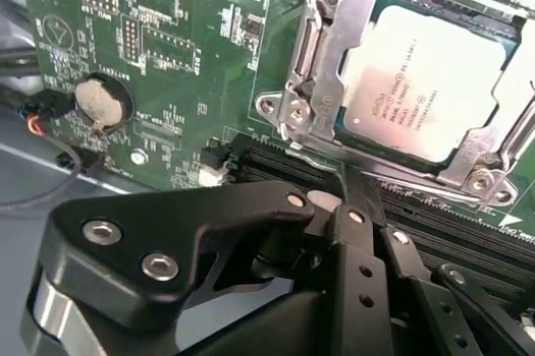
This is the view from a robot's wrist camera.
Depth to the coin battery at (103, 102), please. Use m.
0.161 metres
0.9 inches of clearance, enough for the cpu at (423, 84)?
no
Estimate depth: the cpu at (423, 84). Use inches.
5.0 inches
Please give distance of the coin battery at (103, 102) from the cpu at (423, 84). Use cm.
12.5 centimetres
